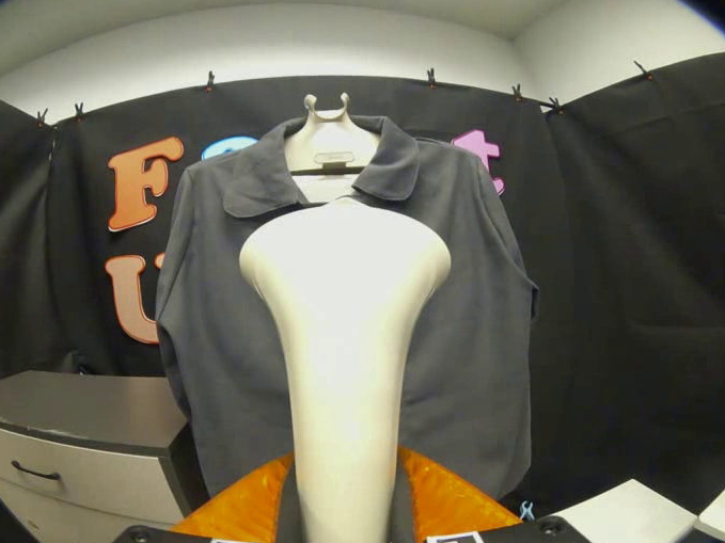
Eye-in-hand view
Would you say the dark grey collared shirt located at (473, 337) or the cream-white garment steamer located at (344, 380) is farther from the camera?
The dark grey collared shirt, by depth.
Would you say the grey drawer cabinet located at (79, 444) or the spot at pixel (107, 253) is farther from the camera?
The spot at pixel (107, 253), by depth.
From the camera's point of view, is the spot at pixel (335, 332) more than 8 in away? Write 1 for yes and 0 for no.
0
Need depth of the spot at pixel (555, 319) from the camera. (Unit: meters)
Roughly 1.107 m.
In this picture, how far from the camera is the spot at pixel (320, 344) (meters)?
About 0.116 m from the camera.
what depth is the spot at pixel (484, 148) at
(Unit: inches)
It's about 47.2 in away.
